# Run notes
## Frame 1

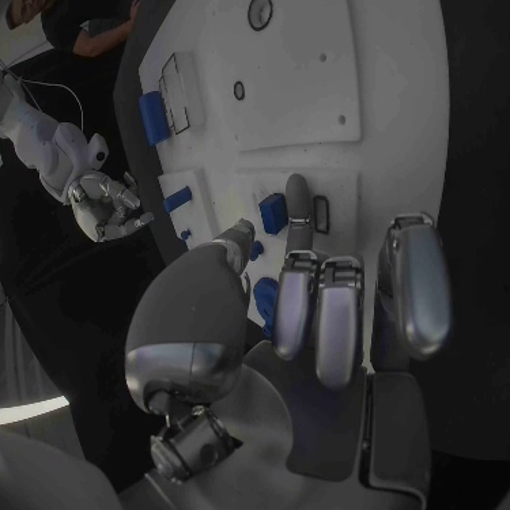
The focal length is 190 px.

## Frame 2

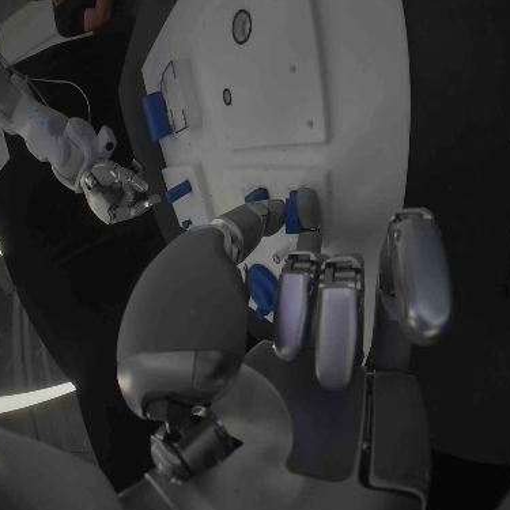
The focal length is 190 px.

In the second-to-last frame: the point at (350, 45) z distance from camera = 62 mm
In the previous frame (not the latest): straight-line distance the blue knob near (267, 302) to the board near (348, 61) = 198 mm
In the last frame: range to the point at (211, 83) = 144 mm
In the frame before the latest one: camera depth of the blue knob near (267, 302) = 216 mm
